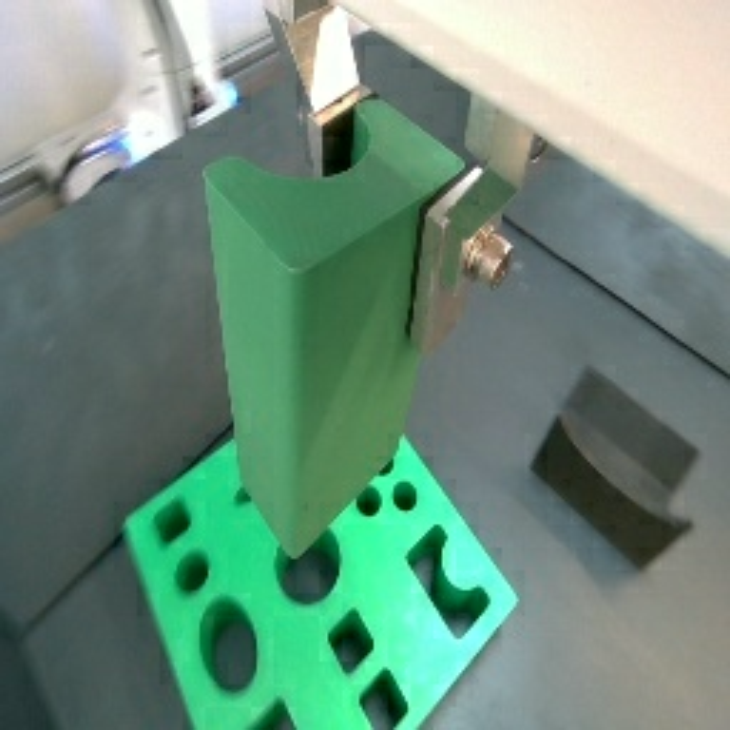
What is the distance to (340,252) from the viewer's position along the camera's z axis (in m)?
0.107

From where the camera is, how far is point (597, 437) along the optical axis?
46.9 cm

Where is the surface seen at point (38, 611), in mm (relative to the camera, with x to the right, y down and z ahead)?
(-269, 155, 375)

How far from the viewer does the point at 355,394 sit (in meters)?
0.146

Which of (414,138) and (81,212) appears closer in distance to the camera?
(414,138)

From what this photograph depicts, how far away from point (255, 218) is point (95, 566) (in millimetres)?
393

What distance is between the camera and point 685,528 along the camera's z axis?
35.7cm

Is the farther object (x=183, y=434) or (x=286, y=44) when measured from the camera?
(x=183, y=434)

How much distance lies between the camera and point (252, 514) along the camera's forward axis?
1.223ft

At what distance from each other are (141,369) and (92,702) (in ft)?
0.694

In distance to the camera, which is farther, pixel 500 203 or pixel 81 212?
pixel 81 212

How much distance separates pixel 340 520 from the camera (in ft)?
1.224

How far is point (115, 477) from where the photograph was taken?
0.398 m

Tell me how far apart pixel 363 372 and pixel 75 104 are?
0.822m

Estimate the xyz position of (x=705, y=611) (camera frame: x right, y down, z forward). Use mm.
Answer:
(311, 163, 394)

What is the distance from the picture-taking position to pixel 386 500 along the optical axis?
0.384 m

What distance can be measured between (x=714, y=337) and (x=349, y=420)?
1.854 feet
